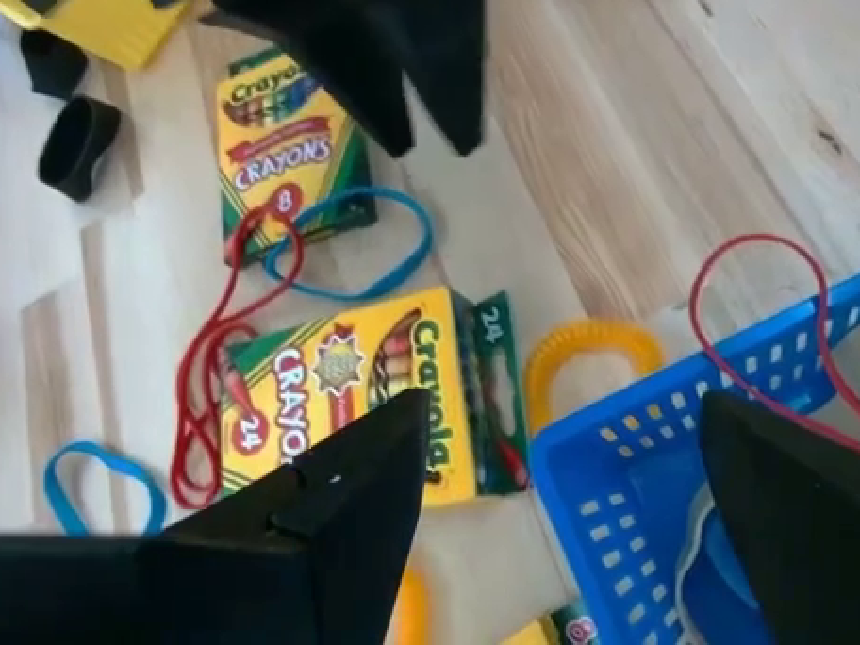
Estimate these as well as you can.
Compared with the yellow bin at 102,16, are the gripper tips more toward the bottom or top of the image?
bottom

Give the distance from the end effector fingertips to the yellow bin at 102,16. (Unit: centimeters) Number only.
34.1

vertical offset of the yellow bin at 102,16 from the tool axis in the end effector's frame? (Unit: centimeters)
up: 8.8

